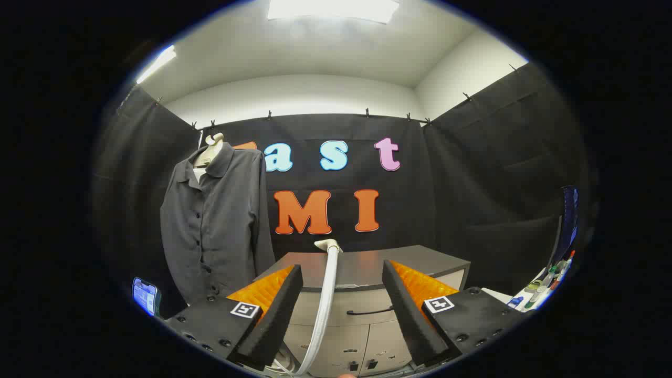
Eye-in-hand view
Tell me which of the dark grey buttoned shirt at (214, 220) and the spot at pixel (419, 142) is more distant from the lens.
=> The spot at pixel (419, 142)
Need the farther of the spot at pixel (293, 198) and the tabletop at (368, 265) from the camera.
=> The spot at pixel (293, 198)
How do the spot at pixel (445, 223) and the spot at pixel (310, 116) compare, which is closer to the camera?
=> The spot at pixel (445, 223)
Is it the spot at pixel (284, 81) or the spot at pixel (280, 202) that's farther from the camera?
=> The spot at pixel (284, 81)
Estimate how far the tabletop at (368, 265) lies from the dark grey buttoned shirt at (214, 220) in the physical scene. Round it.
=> 49 cm
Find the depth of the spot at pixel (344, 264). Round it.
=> 50 cm
